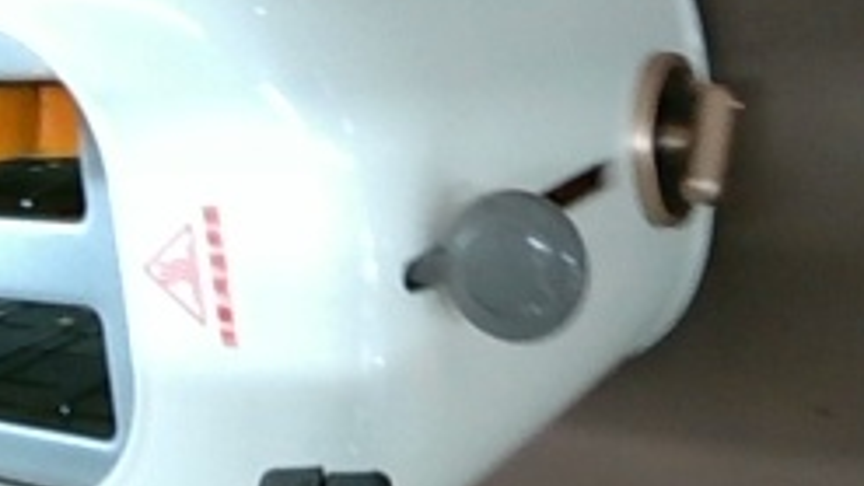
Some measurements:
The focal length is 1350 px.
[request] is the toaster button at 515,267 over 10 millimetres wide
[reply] Yes
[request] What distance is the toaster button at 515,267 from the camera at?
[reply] 20.9 centimetres
